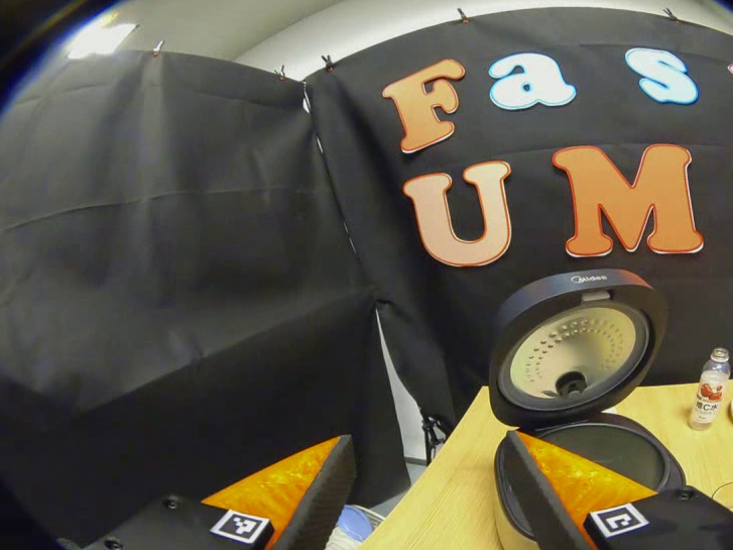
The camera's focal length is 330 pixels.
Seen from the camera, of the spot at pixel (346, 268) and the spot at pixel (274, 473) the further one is the spot at pixel (346, 268).
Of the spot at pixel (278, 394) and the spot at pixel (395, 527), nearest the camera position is the spot at pixel (395, 527).
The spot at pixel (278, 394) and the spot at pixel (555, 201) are 35 inches apart.
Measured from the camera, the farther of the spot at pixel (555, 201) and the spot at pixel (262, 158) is the spot at pixel (262, 158).
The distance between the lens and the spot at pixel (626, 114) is 19 inches.
